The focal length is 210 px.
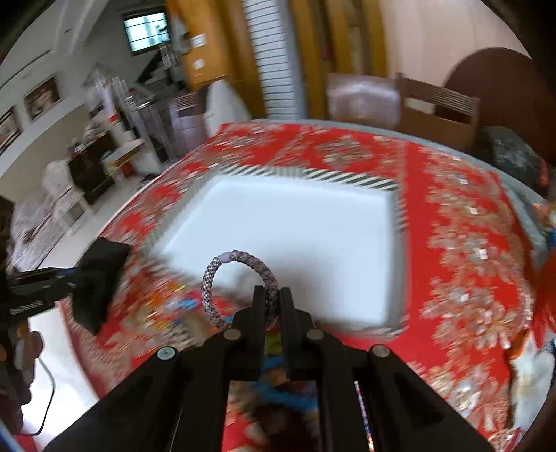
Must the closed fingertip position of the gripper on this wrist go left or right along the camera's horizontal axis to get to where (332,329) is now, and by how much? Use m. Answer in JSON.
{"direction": "right", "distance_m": 0.060}

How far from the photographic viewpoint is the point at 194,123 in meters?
1.022

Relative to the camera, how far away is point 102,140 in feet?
7.513

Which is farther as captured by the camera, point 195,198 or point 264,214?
point 195,198

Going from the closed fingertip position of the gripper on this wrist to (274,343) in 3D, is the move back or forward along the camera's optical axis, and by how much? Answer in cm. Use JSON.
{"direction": "forward", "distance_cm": 5.7}

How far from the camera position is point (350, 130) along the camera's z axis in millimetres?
480

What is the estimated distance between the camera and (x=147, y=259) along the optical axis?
0.267m

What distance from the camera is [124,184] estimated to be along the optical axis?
241.8 cm

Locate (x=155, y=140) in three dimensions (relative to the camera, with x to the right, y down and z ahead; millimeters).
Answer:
(-1303, -1130, 2028)

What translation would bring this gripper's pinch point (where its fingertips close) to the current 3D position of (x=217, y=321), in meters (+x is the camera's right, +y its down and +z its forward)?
(-0.036, 0.021, 0.007)

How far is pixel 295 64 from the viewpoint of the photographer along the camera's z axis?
2.902ft

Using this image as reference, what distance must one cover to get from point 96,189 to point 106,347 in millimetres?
3377

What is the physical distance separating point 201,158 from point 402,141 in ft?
1.743

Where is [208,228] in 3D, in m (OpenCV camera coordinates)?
(-0.093, -0.015, 0.322)

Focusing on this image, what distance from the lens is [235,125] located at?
643 millimetres

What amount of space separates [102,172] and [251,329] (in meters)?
3.670

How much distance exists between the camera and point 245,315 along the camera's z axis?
91 millimetres

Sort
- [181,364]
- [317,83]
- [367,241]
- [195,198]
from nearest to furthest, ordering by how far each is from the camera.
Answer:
[181,364] < [367,241] < [195,198] < [317,83]

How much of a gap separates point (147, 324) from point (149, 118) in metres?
2.403

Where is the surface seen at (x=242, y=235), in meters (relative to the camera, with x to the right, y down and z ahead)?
(-0.036, -0.003, 0.297)

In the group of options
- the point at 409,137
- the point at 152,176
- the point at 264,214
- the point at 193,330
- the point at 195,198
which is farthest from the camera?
the point at 152,176

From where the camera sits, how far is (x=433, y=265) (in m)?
0.209

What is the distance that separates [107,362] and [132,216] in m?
0.318

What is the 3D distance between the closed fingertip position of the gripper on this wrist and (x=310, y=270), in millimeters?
121

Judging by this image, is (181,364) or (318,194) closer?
(181,364)

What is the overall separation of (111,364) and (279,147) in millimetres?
539

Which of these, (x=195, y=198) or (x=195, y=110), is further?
(x=195, y=110)
